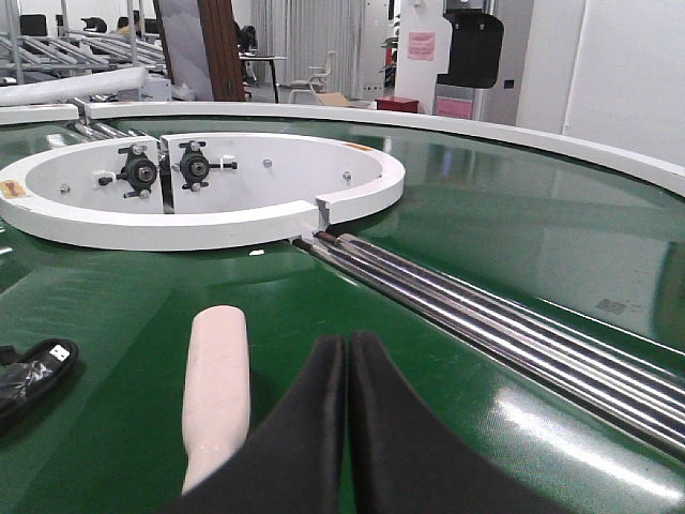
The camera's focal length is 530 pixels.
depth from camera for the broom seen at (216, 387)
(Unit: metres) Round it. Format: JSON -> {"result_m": 0.31}
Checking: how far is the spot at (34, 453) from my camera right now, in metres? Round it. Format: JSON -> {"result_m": 0.33}
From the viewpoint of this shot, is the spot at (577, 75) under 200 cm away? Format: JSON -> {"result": false}
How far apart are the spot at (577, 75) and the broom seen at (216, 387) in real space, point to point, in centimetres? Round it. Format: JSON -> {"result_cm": 353}
